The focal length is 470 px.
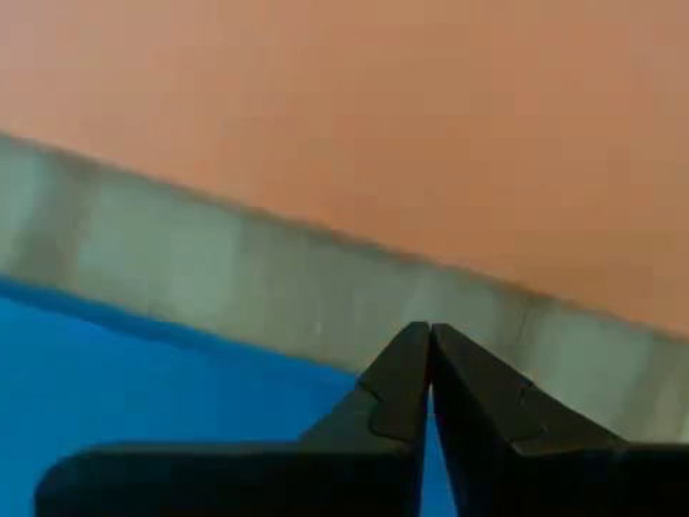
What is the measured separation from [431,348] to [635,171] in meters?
0.079

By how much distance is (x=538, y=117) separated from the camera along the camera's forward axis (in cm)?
11.4

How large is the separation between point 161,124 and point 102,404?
0.211ft

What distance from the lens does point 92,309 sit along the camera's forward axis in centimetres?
10.7

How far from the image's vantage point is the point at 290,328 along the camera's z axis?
0.112 meters

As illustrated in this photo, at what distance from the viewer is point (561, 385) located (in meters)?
0.120

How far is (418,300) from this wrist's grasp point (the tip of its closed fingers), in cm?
1.1

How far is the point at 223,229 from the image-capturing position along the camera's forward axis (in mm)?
109

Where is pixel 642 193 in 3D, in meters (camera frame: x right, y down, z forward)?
(0.080, -0.018, 0.119)

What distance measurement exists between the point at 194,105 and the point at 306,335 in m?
0.058

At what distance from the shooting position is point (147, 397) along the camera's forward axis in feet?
0.359

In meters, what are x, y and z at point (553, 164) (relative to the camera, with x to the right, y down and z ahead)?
(0.054, -0.024, 0.116)

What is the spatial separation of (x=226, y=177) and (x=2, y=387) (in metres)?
0.066

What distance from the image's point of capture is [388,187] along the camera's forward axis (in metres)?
0.112

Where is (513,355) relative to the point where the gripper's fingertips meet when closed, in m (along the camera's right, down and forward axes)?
(0.025, 0.005, 0.010)

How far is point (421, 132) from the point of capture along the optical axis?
112mm

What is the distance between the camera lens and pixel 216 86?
10.7cm

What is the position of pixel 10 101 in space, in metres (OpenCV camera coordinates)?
(-0.070, -0.033, 0.103)

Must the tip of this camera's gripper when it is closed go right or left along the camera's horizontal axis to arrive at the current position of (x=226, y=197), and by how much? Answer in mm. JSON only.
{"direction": "left", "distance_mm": 46}

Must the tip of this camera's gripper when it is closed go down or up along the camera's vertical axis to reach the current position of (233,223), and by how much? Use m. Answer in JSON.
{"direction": "up", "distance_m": 0.028}

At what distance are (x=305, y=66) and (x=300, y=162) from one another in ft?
0.072
